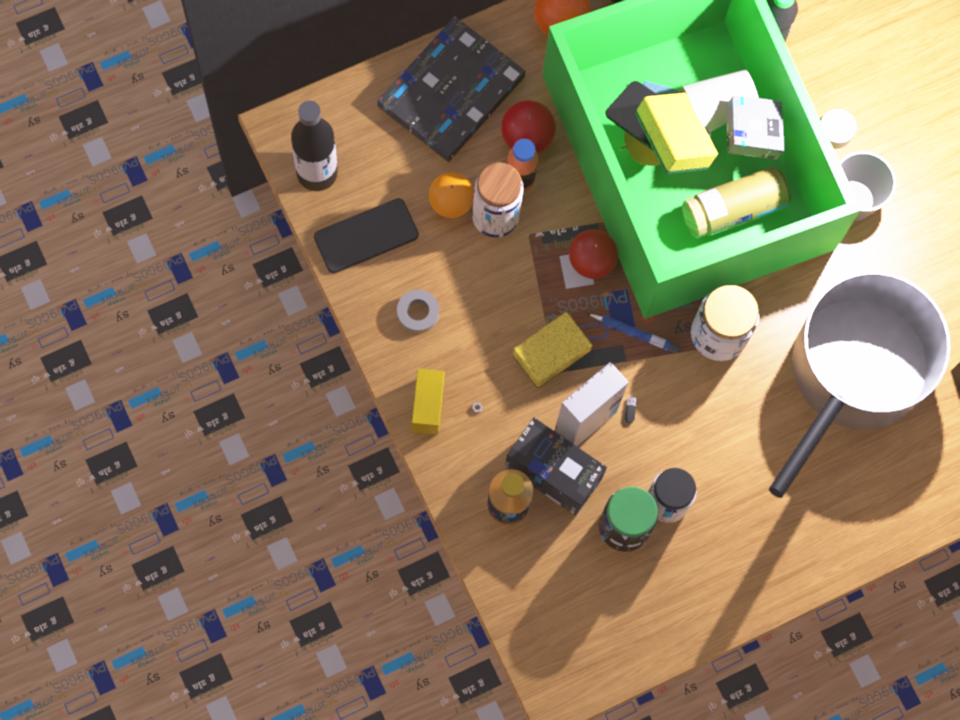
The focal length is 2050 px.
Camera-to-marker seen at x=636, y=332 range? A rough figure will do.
Around 291cm

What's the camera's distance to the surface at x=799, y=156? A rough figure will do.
Around 294cm

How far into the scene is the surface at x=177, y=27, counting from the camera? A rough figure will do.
Around 378cm

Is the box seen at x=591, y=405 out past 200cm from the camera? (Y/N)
Y

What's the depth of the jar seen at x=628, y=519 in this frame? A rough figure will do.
Around 274cm

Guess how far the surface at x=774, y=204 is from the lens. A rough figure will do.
Around 293cm

